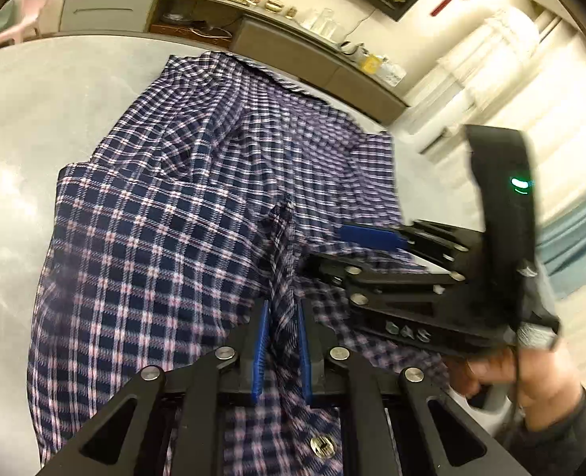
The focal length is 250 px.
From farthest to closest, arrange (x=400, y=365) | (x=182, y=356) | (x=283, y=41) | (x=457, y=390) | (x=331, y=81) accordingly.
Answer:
(x=331, y=81) → (x=283, y=41) → (x=400, y=365) → (x=457, y=390) → (x=182, y=356)

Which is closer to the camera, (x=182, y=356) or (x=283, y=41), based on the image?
(x=182, y=356)

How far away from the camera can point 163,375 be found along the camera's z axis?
62 millimetres

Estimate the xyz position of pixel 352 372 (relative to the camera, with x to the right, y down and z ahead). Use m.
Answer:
(0.019, 0.042, 0.068)

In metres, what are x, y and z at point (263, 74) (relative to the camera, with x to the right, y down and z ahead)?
(-0.038, -0.222, 0.279)

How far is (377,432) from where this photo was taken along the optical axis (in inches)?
1.73

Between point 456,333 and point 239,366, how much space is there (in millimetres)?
89

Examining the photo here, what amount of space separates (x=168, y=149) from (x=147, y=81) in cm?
11.9

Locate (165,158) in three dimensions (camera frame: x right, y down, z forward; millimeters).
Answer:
(-91, -58, 155)

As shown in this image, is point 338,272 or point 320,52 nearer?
point 338,272

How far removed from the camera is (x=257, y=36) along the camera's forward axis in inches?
36.23

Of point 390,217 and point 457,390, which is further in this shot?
point 390,217

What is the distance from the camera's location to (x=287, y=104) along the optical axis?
273 mm

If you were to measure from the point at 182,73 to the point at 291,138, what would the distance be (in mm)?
151

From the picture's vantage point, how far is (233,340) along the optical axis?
8.5 centimetres

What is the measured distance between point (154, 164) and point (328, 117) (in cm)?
23.5

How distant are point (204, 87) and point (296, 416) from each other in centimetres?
30.2

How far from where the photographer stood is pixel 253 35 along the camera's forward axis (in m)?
0.91

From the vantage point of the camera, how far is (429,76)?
4.079 feet

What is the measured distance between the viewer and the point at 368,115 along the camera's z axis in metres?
1.43

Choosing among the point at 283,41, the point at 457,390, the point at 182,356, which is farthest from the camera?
the point at 283,41

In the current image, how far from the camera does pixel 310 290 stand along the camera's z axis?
0.17 meters

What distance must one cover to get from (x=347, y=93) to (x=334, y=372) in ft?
5.05
